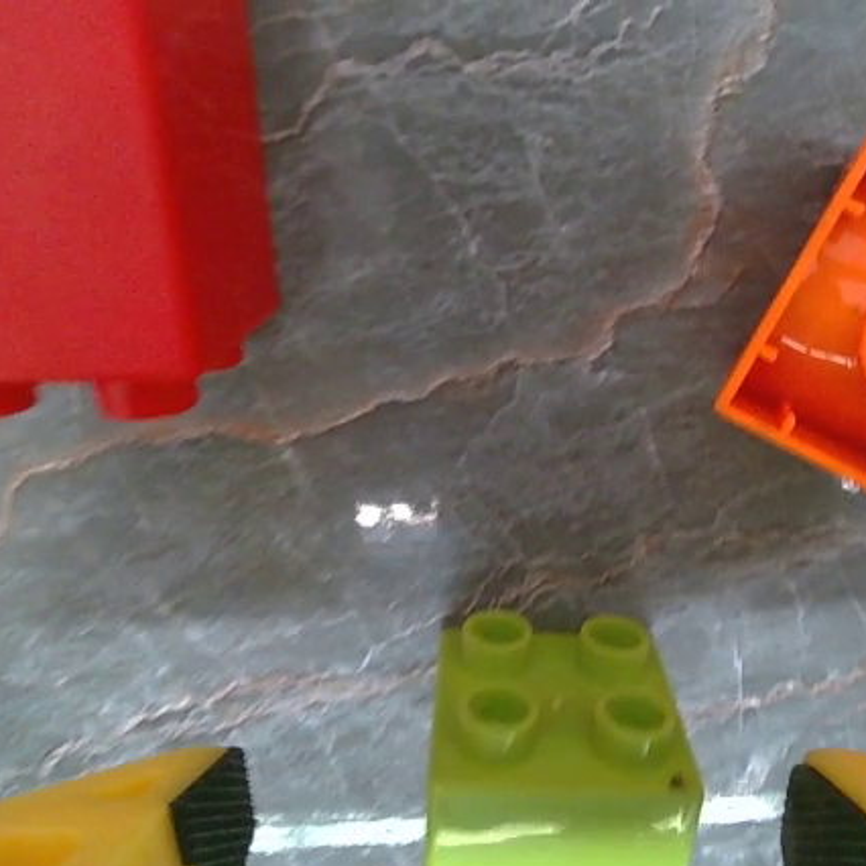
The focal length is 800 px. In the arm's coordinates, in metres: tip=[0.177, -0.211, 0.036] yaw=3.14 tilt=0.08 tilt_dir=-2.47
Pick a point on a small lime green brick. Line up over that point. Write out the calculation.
Small lime green brick: pixel (564, 767)
Going straight down, the gripper lands at: (516, 785)
Error right in the image ≈ 0.005 m
Error up in the image ≈ 0.004 m
Image right, in the arm's axes = (cos(yaw), sin(yaw)) = (cos(3.14), sin(3.14)) = (-1.000, 0.002)
Image up, in the arm's axes = (-sin(yaw), cos(yaw)) = (-0.002, -1.000)
Move = error right * image right + error up * image up = 0.005 * (-1.000, 0.002) + 0.004 * (-0.002, -1.000) = (-0.005, -0.004) m
New position = tip + move = (0.177, -0.211) + (-0.005, -0.004) = (0.172, -0.215) m
Length of the move = sqrt((-0.005)^2 + (-0.004)^2) = 0.006 m
Lined up already (within 0.02 m)? 0.006 < 0.02, so yes
